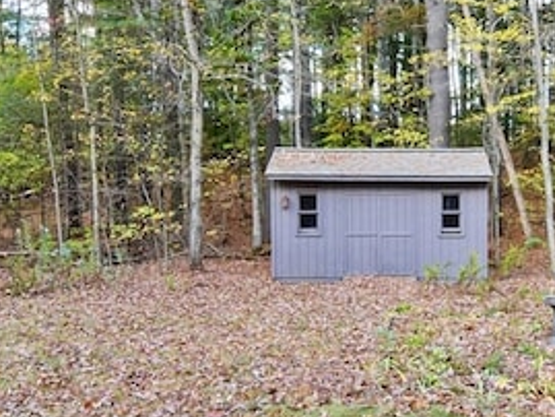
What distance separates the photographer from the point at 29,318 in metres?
10.3

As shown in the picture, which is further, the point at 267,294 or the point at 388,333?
the point at 267,294

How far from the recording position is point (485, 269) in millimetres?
12552

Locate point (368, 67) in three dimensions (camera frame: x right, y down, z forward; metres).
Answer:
(2.73, -4.15, 19.41)

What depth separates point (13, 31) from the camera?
22.1m

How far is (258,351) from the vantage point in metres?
7.85

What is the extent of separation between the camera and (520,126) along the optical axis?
19651mm

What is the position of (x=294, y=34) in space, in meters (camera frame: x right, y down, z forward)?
(0.48, -4.23, 16.38)

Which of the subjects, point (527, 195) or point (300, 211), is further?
point (527, 195)

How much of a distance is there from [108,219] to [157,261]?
235 centimetres

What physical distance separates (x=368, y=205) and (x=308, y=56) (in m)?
7.24

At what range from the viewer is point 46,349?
8.43 m

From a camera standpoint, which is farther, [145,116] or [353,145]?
[353,145]

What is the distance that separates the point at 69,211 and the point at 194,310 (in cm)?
963

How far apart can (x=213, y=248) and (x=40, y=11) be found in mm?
8662

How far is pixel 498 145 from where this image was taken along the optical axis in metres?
15.3

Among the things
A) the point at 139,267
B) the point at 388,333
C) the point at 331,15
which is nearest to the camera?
the point at 388,333

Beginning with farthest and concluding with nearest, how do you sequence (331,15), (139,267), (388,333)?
1. (331,15)
2. (139,267)
3. (388,333)

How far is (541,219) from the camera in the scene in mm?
18258

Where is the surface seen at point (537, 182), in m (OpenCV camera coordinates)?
(6.65, -0.66, 16.15)

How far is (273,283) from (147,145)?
223 inches

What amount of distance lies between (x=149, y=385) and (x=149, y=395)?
1.03 ft

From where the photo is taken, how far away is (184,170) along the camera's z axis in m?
16.9
